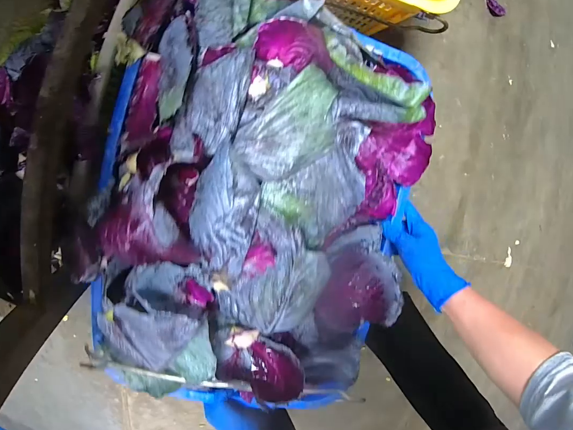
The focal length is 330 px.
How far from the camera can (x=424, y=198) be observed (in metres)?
0.826

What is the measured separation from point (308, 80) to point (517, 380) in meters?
0.420

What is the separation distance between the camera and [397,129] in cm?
46.5

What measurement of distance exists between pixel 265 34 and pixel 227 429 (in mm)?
559

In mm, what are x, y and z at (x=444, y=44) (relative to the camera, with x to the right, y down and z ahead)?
(417, -472, 739)

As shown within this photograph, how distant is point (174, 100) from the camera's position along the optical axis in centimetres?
33.6

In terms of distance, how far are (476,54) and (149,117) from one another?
90.7cm

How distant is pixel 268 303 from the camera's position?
0.382 meters

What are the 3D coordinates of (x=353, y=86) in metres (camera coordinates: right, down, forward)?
(0.082, -0.162, 0.389)

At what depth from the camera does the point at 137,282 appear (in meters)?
0.341

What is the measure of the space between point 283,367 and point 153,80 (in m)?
0.425

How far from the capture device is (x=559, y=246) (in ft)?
3.511

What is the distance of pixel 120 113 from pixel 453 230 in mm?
877

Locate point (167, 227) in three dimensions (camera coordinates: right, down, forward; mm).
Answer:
(-131, 14, 346)

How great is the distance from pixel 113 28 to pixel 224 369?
50.2 centimetres

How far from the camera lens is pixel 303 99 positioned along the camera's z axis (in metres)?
0.388

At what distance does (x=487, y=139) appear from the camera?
2.786ft

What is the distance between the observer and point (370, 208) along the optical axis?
0.480 metres
